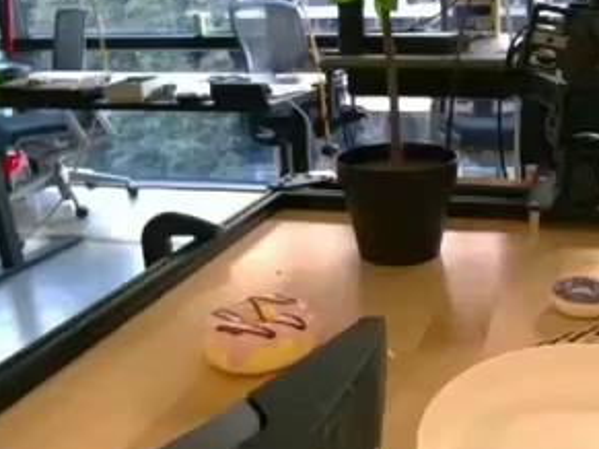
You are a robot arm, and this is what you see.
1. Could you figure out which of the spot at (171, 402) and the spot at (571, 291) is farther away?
The spot at (571, 291)
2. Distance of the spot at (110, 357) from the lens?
Around 0.492 metres
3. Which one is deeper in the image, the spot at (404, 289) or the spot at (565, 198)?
The spot at (565, 198)
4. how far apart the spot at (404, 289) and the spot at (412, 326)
Around 0.070 metres
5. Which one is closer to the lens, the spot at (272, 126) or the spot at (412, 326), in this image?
The spot at (412, 326)
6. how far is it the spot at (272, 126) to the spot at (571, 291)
Around 1.768 metres
